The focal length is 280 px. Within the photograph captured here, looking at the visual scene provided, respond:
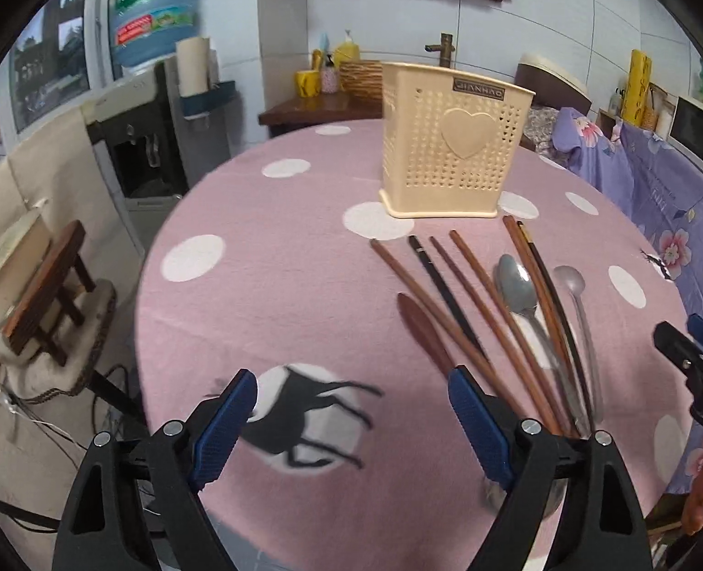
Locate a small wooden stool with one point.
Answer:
[44, 299]

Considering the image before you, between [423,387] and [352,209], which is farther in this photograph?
[352,209]

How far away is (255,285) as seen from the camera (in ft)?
0.702

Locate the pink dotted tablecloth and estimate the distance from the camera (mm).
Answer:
[270, 279], 218 mm

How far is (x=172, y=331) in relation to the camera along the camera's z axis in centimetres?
18.2

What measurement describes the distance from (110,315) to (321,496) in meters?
0.487

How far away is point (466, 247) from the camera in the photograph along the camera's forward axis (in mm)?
238

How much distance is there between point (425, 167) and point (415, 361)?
174 mm

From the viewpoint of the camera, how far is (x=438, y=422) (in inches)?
5.52

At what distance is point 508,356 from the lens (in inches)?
6.58

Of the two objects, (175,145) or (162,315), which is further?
(175,145)

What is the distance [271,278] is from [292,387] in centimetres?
9.6

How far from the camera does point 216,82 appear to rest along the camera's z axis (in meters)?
0.644

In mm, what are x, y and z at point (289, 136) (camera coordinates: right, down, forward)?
(-121, -292, 485)

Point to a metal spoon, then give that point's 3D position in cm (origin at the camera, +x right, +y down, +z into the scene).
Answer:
(515, 287), at (12.8, 0.0, 19.3)

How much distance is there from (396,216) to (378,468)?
0.741 ft

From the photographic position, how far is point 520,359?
162 mm

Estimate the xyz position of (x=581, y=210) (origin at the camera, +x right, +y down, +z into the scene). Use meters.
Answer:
(0.364, -0.122, 0.324)

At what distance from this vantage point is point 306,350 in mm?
175

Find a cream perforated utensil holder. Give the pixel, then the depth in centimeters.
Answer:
(455, 144), 21.9 centimeters

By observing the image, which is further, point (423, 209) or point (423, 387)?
point (423, 209)
